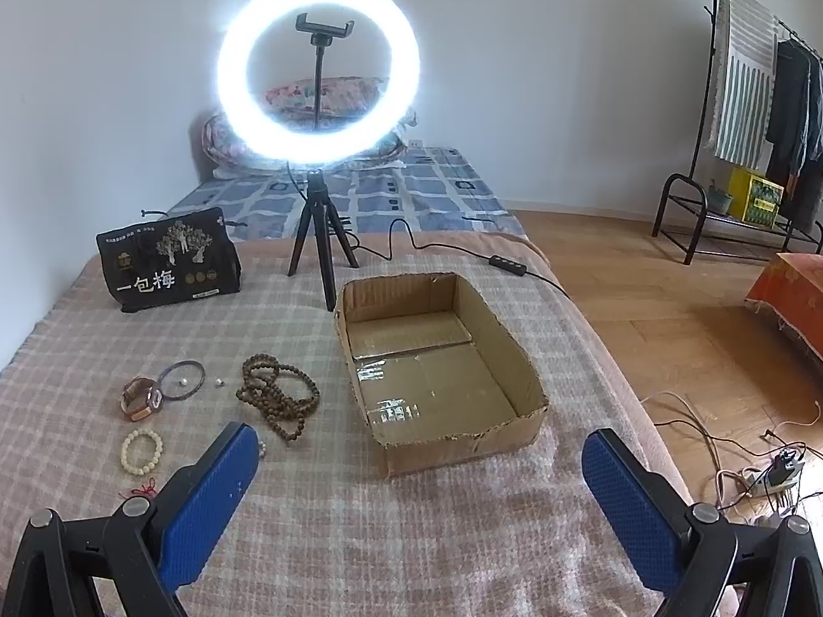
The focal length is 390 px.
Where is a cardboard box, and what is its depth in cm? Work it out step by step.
Position in the image: (447, 387)
Edge pixels: (353, 387), (516, 342)
Span in the image = sqrt((516 - 353)^2 + (387 - 342)^2) = 169 px
Real span ≈ 18.8 cm
Distance = focal length * real span / span in the image = 390 * 18.8 / 169 = 43.4 cm
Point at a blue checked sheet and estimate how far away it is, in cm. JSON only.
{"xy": [436, 190], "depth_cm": 113.0}
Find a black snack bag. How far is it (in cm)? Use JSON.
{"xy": [175, 258], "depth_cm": 53.3}
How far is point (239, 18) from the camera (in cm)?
33.2
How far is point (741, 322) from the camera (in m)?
1.149
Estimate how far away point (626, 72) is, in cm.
149.1
